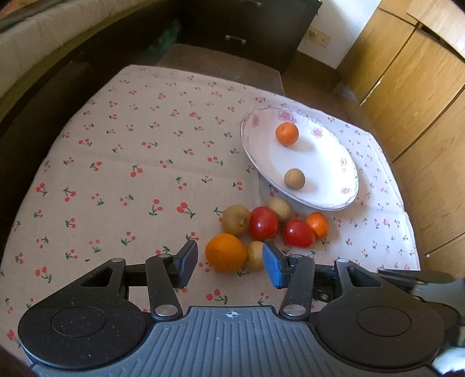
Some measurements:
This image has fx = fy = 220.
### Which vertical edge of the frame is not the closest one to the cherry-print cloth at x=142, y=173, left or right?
right

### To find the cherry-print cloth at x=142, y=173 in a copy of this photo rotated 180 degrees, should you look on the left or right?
right

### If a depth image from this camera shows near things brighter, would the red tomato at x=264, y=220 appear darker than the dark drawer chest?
no

